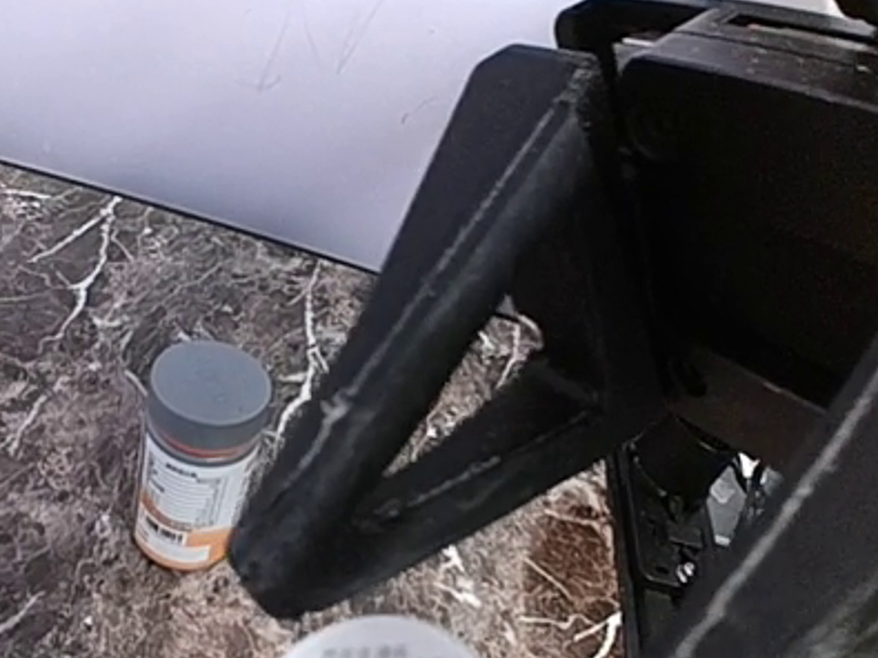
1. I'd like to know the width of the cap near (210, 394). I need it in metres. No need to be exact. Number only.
0.05
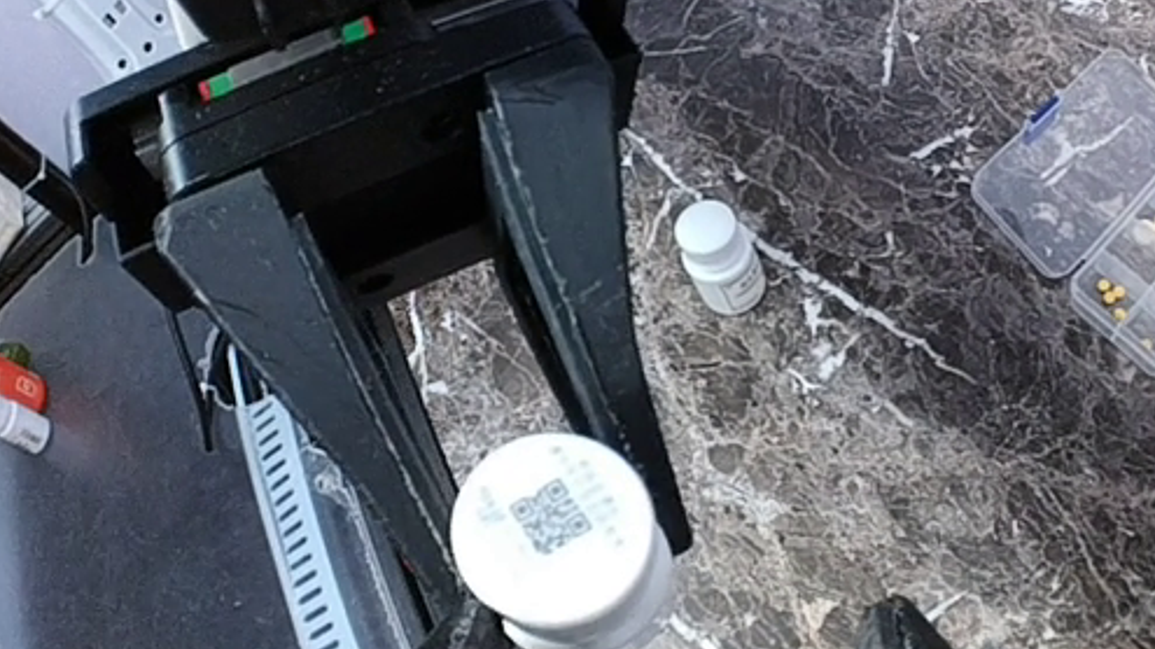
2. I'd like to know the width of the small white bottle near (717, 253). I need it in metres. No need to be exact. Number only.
0.03
